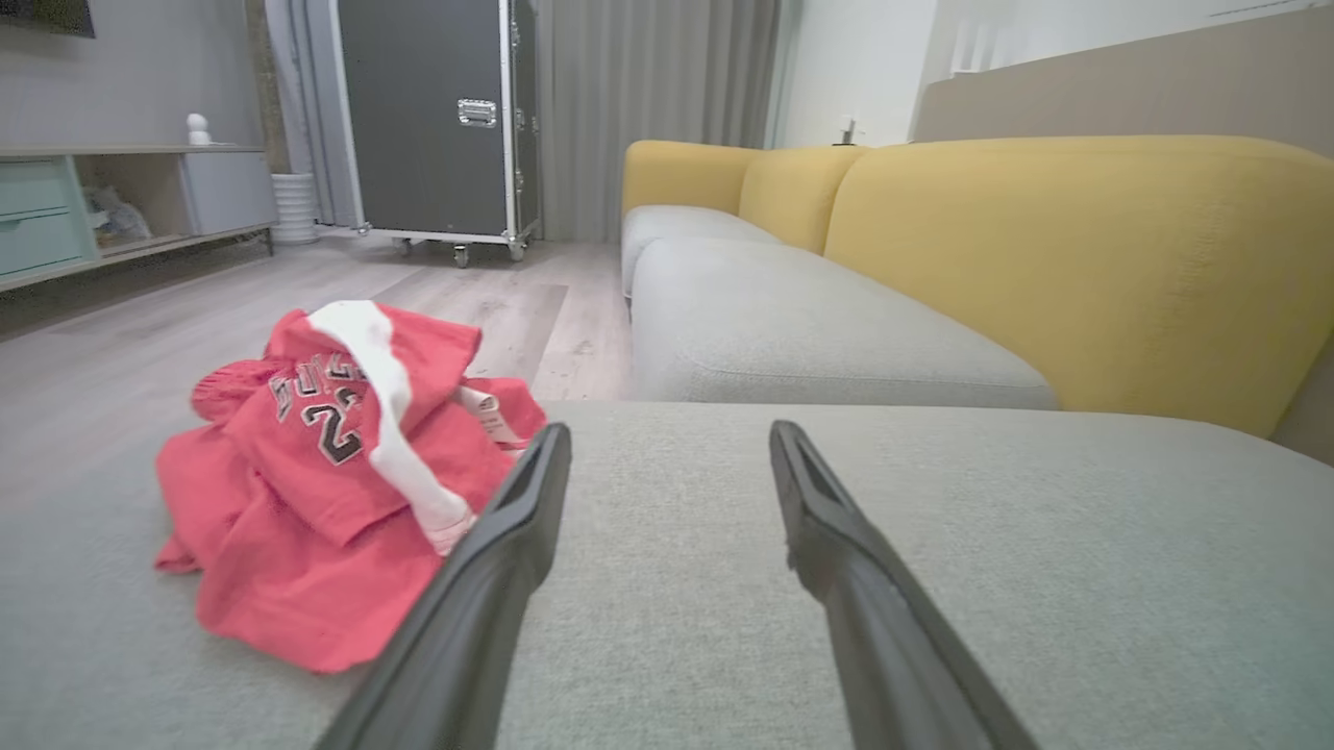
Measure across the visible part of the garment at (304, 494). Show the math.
True size ≈ 18.0 cm
Edge pixels: (208, 628), (432, 319)
Apparent size = √((432 - 208)² + (628 - 319)²) = 382 px
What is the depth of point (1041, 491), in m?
0.329
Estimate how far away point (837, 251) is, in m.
1.527
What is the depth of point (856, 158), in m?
1.550
